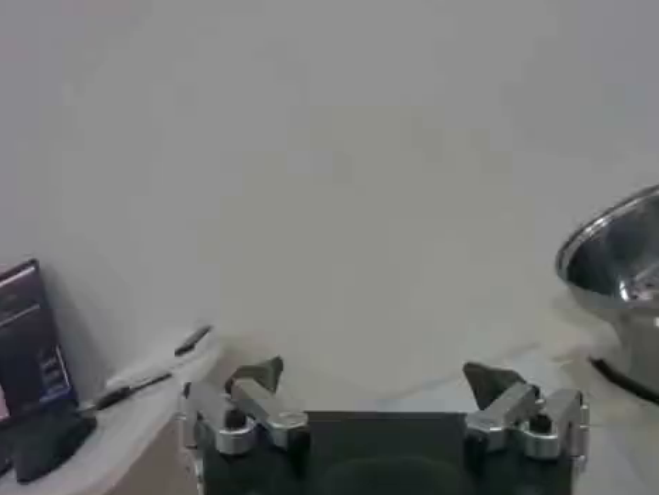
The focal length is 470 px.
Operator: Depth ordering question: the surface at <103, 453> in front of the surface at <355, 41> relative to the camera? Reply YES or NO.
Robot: YES
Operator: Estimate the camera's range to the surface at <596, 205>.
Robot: ~25.1 inches
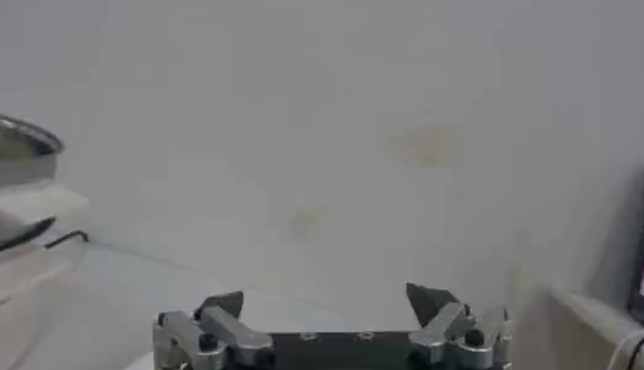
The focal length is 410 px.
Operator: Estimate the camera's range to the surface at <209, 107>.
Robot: ~24.6 inches
